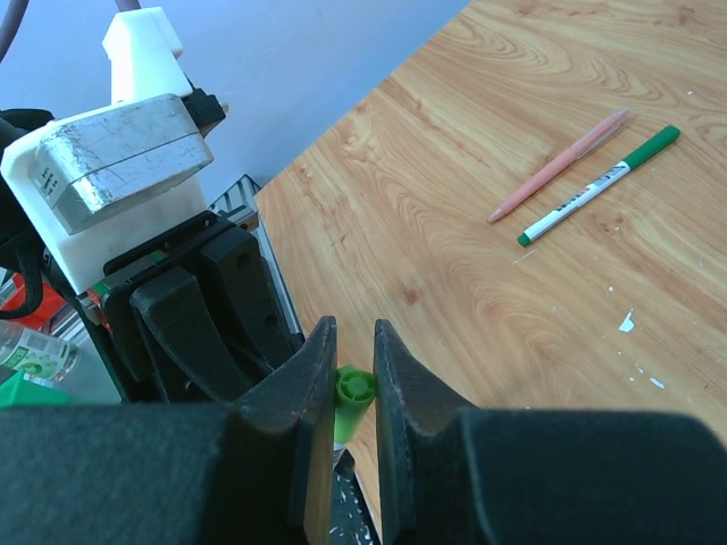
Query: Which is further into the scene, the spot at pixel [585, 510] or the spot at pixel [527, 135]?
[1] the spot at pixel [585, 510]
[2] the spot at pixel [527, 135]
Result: [2]
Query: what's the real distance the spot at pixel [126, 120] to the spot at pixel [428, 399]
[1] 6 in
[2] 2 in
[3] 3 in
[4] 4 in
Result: [4]
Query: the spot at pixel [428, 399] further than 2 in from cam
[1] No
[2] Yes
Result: [2]
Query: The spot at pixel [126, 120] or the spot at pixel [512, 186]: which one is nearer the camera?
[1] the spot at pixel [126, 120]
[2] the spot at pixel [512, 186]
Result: [1]
